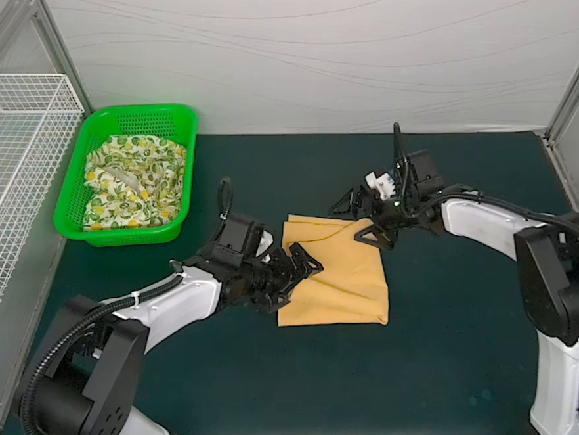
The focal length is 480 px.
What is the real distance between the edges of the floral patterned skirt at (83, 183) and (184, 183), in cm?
22.4
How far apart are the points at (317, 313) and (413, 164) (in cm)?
33.4
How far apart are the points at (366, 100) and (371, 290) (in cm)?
48.8
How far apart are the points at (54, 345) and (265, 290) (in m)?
0.38
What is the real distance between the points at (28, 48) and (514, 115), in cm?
114.2
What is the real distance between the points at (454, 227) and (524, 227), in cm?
14.0
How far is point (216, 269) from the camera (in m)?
0.68
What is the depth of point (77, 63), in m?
1.10
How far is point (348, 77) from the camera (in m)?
1.15
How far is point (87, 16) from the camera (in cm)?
100.2
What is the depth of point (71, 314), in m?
0.47
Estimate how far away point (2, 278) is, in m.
0.61
